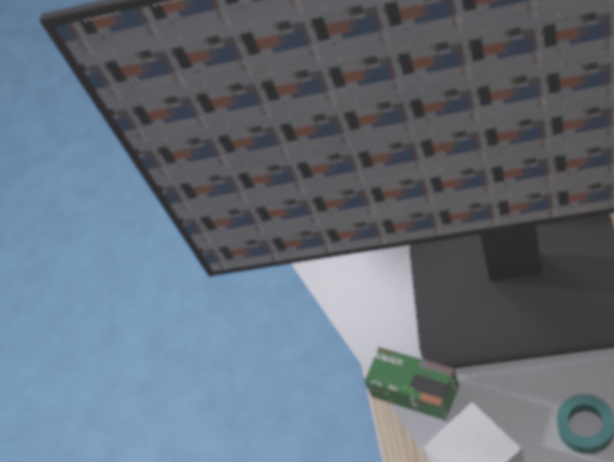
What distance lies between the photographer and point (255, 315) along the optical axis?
2161mm

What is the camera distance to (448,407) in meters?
0.98

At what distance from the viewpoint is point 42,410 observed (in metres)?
2.17

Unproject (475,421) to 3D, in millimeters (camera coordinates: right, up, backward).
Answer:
(156, -175, -915)

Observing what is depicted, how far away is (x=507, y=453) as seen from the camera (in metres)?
0.89

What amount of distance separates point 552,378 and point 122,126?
0.49m

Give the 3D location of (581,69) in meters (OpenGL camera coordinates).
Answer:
(0.214, 0.126, -0.761)

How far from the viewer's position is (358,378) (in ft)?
6.62

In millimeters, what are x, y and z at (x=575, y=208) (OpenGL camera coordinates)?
(251, 21, -920)

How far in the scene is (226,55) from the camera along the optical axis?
0.74 meters

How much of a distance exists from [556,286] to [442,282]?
4.70 inches

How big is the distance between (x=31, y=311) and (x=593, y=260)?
5.310 feet

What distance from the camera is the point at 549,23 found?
2.358 feet

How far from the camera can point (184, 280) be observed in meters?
2.26

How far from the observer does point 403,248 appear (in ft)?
3.63

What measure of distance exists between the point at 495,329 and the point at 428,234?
14.0 cm
